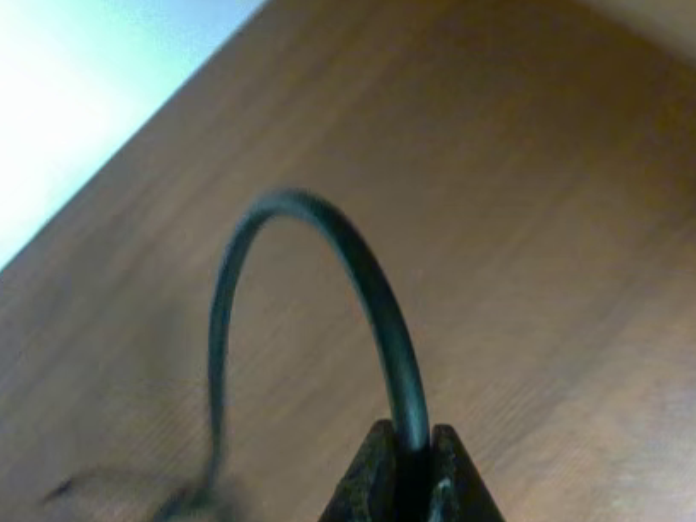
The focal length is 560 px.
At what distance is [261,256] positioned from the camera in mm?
453

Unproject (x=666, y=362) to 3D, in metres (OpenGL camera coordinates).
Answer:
(0.207, -0.067, -0.337)

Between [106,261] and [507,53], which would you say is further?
[106,261]

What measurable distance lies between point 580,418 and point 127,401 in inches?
13.22

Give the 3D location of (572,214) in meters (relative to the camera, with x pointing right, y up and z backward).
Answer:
(0.163, 0.034, -0.384)

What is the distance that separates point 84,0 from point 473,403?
39.1 centimetres

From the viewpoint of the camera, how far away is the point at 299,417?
1.328 ft

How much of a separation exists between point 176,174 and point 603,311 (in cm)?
36.8

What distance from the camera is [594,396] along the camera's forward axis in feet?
1.13

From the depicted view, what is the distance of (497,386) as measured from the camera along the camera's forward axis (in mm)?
367

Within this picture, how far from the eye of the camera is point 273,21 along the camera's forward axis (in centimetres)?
51.7

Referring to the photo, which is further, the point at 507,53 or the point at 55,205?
the point at 55,205

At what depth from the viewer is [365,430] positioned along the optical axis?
1.269 ft

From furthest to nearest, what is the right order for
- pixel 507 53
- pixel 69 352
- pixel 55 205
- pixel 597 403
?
pixel 55 205, pixel 69 352, pixel 507 53, pixel 597 403

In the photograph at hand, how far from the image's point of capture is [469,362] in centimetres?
37.7

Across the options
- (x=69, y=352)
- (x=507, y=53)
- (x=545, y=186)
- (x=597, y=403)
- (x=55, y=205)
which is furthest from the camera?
(x=55, y=205)

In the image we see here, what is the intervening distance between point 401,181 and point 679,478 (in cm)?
27.9

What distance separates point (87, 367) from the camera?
1.547ft

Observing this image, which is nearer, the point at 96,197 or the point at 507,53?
the point at 507,53

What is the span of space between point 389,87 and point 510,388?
264 millimetres

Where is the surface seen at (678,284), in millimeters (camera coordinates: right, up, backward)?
(223, -16, -348)

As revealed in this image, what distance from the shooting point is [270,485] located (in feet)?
1.30

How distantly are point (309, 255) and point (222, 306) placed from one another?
79 millimetres
